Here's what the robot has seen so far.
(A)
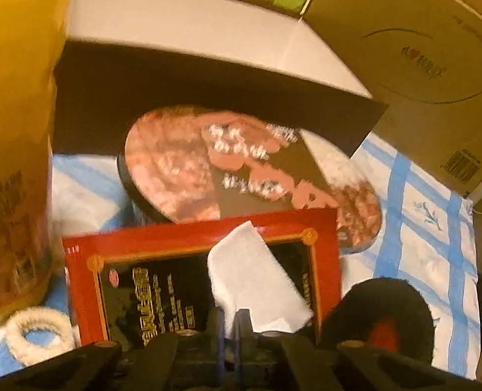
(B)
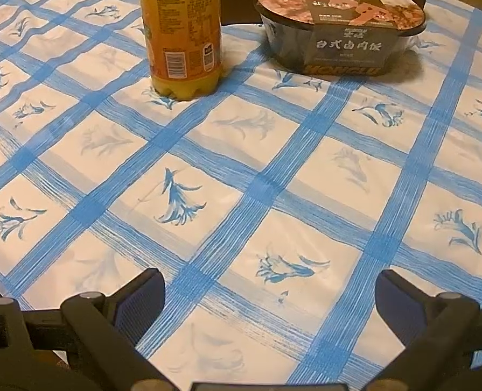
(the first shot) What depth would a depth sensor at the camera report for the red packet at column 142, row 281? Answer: The z-distance from the camera to the red packet at column 142, row 281 is 200 mm.
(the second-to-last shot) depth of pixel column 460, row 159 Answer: Measured from the camera, pixel column 460, row 159 is 550 mm away.
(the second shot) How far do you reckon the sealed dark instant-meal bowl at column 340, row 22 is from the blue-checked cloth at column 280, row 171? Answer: The Euclidean distance from the sealed dark instant-meal bowl at column 340, row 22 to the blue-checked cloth at column 280, row 171 measures 179 mm.
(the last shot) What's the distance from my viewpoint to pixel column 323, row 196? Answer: From where the picture was taken, pixel column 323, row 196 is about 360 mm away.
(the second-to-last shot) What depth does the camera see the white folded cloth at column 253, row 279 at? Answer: Measured from the camera, the white folded cloth at column 253, row 279 is 183 mm away.
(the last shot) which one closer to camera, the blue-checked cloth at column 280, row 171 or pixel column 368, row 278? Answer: Depth-wise, of the blue-checked cloth at column 280, row 171 and pixel column 368, row 278, the nearer is pixel column 368, row 278.
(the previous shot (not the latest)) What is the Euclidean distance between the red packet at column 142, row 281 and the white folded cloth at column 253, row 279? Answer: From the red packet at column 142, row 281 to the white folded cloth at column 253, row 279 it is 64 mm.
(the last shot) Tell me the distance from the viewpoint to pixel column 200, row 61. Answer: The camera sees pixel column 200, row 61 at a depth of 417 mm.
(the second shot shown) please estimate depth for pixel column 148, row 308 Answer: Pixel column 148, row 308 has a depth from the camera of 125 mm.
